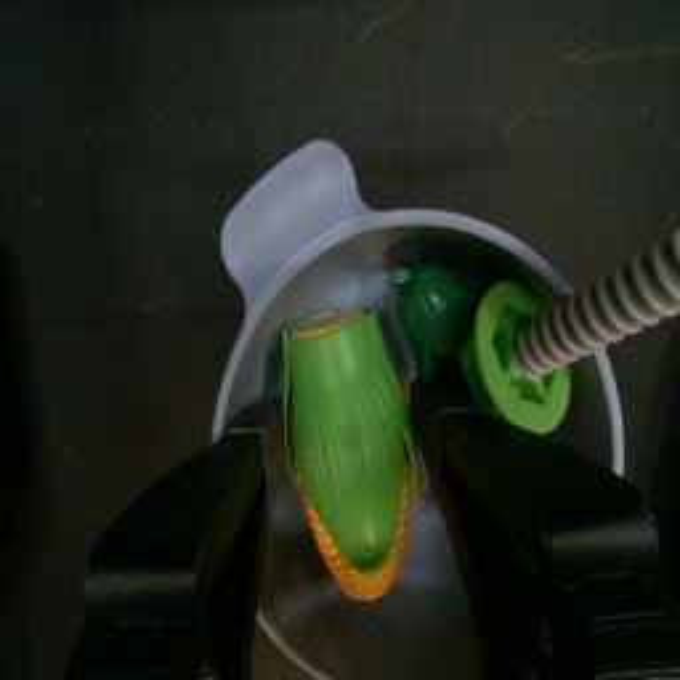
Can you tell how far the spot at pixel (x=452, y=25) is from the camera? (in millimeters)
around 143mm
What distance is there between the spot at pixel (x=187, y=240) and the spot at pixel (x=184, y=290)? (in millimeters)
around 15mm
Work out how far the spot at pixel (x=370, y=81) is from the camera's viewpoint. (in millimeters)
around 145mm
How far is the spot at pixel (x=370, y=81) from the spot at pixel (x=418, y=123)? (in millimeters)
around 20mm
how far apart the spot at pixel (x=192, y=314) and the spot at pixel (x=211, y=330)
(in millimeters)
around 8mm
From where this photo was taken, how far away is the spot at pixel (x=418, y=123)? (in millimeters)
around 146mm
